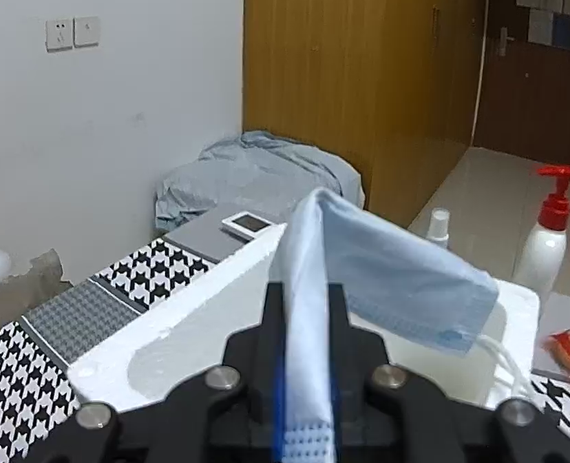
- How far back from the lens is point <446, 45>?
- 203.2 cm.
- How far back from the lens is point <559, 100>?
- 297.1 cm.
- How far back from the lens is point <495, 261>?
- 192.9 cm.
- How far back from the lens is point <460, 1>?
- 210.9 cm.
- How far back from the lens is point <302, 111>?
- 155.8 cm.
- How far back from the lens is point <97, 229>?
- 126.8 cm.
